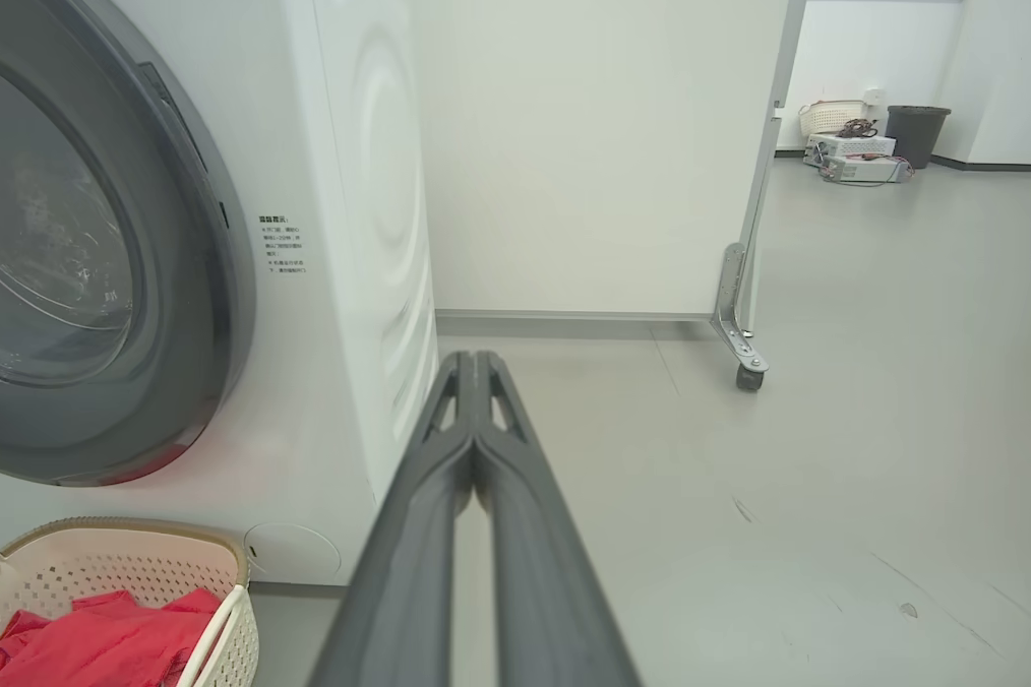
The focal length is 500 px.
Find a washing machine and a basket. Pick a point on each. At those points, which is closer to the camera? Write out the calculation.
Washing machine: pixel (243, 322), depth ≈ 39.2 cm
Basket: pixel (826, 116), depth ≈ 278.5 cm
Comparison: 39.2 < 278.5
Answer: washing machine
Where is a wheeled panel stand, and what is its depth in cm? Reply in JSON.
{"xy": [753, 365], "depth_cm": 87.0}
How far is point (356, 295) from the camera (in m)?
0.439
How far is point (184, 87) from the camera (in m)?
0.331
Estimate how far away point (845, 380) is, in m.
0.884
